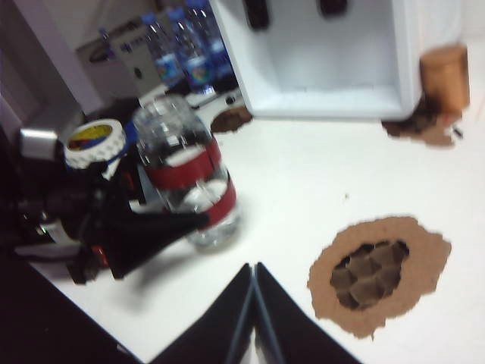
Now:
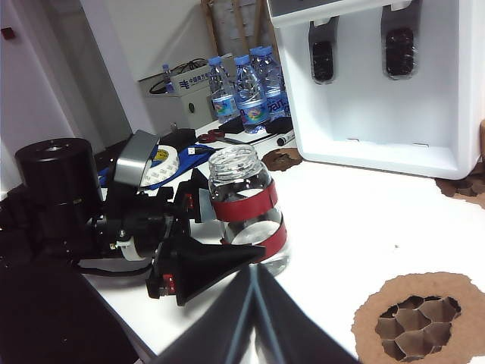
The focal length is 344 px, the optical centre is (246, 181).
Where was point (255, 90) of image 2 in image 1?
[196, 46]
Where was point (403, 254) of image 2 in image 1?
[353, 203]
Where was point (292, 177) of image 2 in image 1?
[242, 137]
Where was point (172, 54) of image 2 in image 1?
[107, 16]
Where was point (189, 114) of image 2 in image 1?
[136, 80]
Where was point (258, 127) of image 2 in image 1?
[205, 87]
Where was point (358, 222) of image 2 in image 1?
[309, 176]
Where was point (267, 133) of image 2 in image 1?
[215, 93]
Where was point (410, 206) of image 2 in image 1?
[358, 152]
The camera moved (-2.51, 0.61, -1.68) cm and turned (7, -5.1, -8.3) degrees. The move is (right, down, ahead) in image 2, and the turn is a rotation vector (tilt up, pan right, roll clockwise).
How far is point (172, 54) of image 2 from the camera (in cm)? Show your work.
Match in image 1: (107, 16)
Lens distortion: small
Corrected for the turn = (107, 16) rotated by (-7, 5.1, 8.3) degrees = (168, 54)
Shift in x = 168 - 172 = -4 px, too small to triangulate
Depth by eye ≈ 278.7 cm
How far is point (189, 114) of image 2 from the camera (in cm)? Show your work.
Match in image 1: (136, 80)
Lens distortion: small
Corrected for the turn = (136, 80) rotated by (-7, 5.1, 8.3) degrees = (183, 114)
Shift in x = 183 - 189 = -6 px, too small to triangulate
Depth by eye ≈ 226.5 cm
